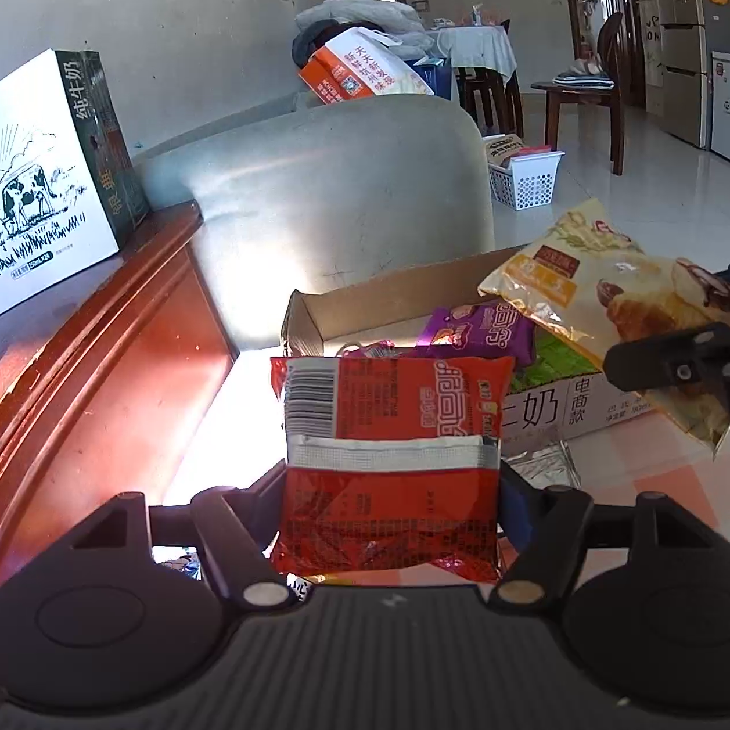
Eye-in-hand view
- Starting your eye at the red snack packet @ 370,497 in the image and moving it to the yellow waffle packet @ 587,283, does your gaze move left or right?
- Right
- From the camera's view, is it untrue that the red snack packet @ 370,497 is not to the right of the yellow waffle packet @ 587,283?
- No
